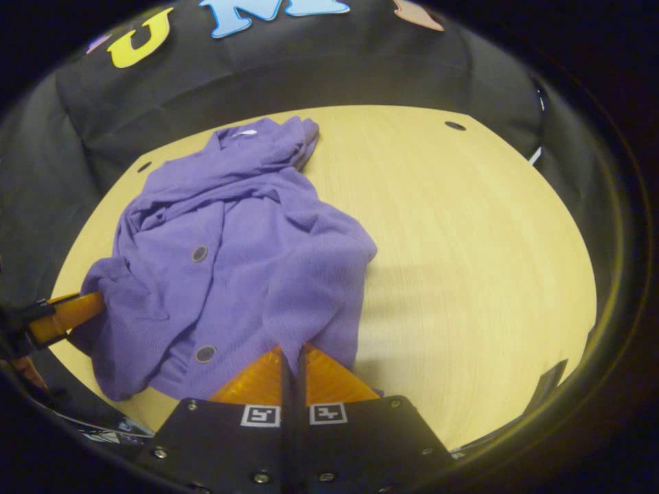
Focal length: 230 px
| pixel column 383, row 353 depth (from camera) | 156 millimetres |
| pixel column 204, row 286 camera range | 186 millimetres |
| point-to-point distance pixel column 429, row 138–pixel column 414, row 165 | 129 millimetres |
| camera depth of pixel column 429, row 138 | 348 millimetres |
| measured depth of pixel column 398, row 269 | 201 millimetres |
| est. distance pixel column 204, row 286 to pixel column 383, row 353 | 178 millimetres |
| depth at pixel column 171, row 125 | 459 millimetres |
